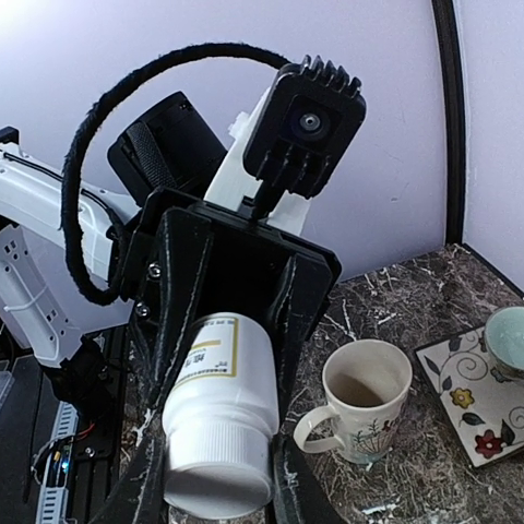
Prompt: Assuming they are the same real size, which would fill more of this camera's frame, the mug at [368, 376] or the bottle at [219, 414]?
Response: The bottle

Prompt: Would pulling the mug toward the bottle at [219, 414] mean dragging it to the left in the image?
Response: Yes

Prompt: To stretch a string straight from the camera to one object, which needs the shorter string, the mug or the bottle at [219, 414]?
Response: The bottle

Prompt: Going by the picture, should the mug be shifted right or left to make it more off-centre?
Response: Right

